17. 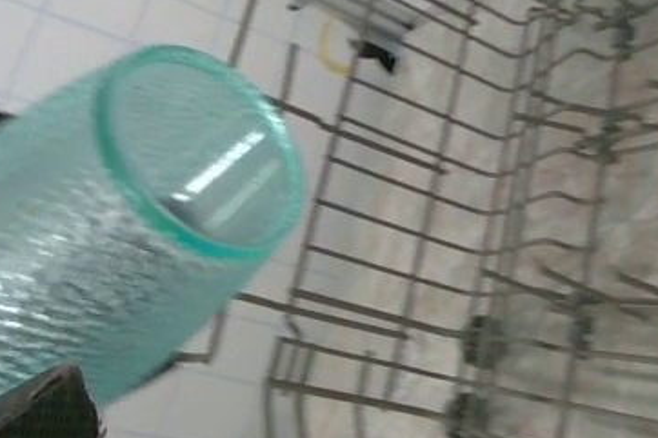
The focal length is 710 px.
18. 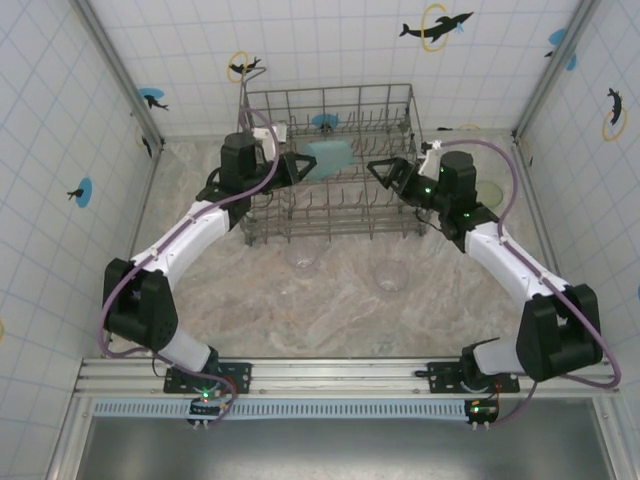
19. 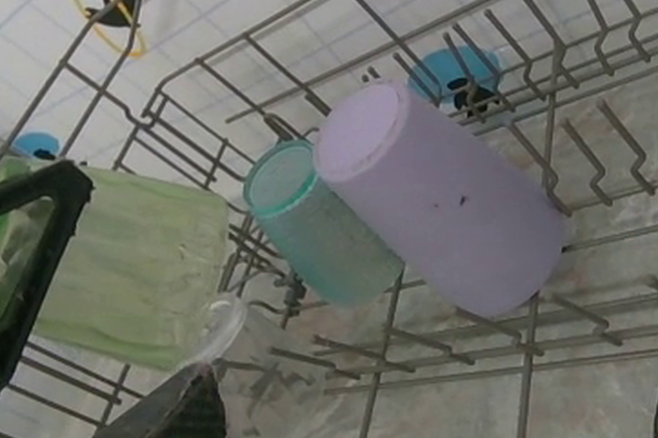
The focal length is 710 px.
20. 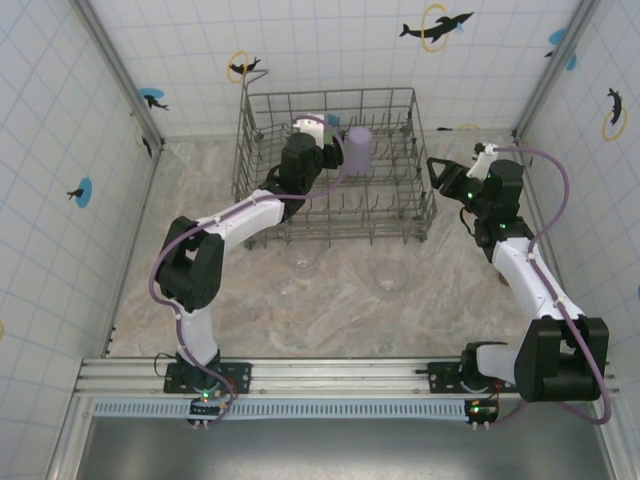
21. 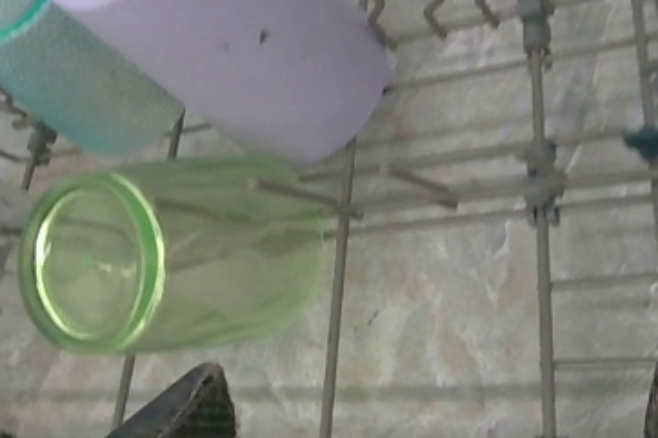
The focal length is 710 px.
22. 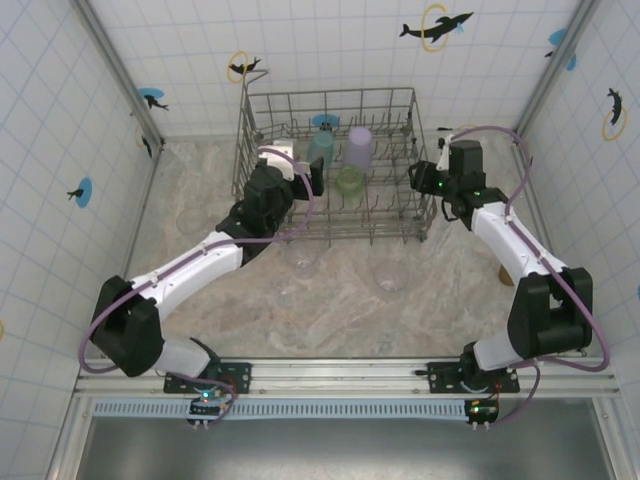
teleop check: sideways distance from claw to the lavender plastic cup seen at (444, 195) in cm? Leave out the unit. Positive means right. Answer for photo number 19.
0.5

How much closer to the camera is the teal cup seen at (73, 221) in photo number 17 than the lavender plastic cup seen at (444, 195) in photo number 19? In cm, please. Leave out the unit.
21.5

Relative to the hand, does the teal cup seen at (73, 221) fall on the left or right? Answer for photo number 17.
left

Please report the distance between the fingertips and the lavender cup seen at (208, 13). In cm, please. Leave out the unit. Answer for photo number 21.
18.5

